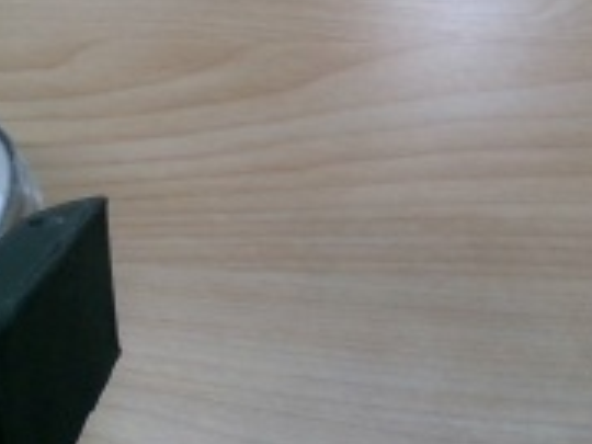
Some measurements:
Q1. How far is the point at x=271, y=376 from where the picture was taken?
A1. about 6 inches

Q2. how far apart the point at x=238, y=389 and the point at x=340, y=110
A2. about 3 inches

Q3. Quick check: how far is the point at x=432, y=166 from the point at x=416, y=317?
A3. about 2 inches

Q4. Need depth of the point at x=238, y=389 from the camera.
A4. about 6 inches

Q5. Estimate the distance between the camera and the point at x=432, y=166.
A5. about 8 inches

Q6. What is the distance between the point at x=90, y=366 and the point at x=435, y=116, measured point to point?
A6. about 5 inches

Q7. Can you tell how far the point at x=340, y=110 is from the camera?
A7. about 8 inches

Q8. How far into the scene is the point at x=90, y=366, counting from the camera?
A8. about 3 inches

